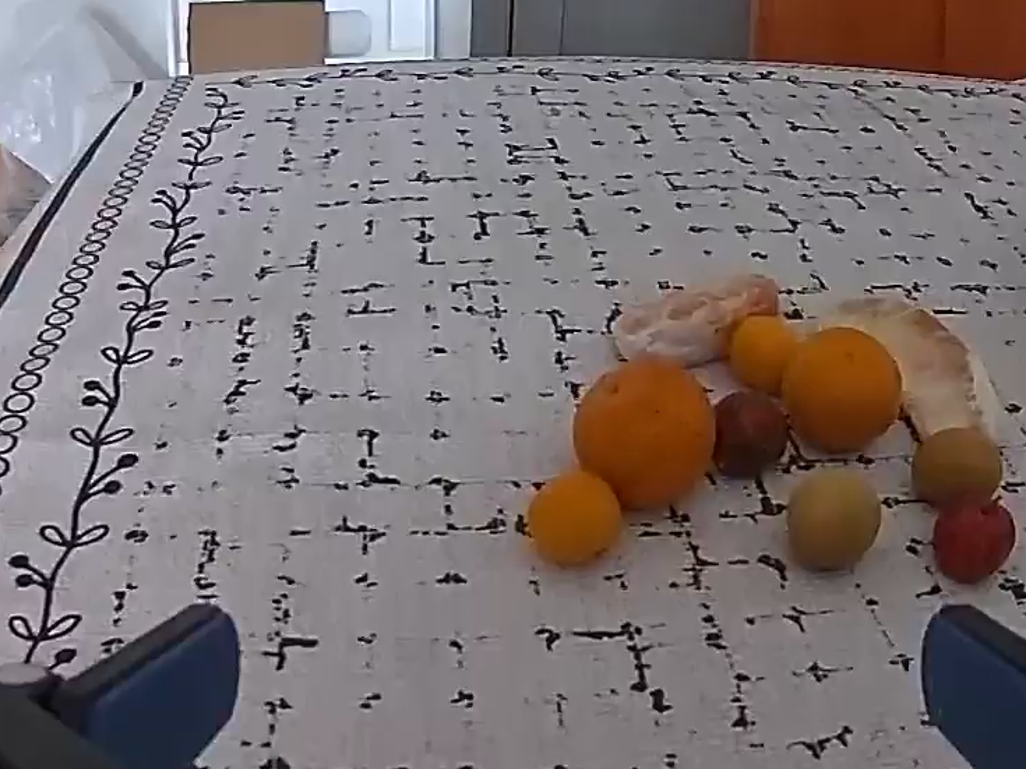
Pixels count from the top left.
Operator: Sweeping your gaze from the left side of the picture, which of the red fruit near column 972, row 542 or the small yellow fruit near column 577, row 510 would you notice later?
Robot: the red fruit
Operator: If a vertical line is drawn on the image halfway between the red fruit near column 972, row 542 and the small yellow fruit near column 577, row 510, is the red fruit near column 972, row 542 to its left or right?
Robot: right
